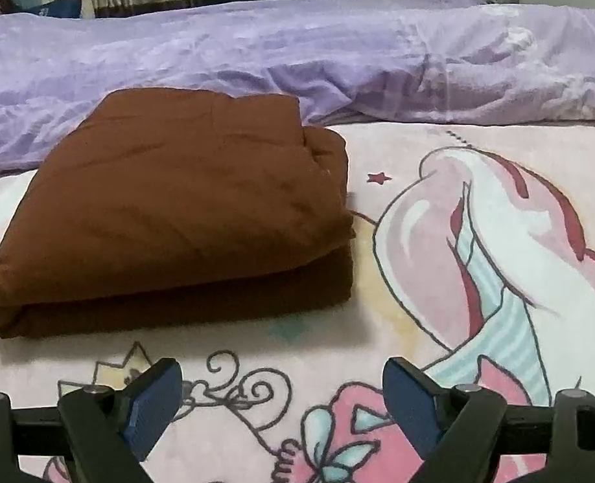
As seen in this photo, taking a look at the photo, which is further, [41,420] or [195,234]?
[195,234]

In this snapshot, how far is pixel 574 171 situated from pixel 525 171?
0.065 metres

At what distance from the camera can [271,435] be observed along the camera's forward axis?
268mm

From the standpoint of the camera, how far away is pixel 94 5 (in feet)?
7.032

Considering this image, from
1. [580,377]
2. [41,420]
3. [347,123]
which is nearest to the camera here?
[41,420]

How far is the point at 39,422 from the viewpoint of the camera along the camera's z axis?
0.078 m

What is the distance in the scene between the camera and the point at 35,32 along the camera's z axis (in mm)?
1447

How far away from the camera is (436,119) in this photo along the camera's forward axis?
635 mm

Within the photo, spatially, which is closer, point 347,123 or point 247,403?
point 247,403

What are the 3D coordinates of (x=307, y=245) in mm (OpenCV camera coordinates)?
(6, 3, 301)

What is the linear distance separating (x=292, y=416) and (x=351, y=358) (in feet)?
0.194

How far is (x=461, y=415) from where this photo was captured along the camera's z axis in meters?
0.082

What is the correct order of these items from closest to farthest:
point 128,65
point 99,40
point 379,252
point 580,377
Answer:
point 580,377 → point 379,252 → point 128,65 → point 99,40

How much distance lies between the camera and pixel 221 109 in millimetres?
444

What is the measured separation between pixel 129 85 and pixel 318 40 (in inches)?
13.14

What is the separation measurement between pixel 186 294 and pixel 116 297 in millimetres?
53

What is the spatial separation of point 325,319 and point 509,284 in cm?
15.1

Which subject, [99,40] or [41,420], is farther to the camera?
[99,40]

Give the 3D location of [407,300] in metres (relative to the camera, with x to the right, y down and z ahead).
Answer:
(0.083, 0.044, 0.356)

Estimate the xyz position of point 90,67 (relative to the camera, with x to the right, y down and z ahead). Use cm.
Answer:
(-39.1, -33.3, 81.8)

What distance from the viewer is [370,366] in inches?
12.08

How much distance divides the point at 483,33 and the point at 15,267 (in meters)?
0.795

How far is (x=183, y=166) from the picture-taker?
339 millimetres
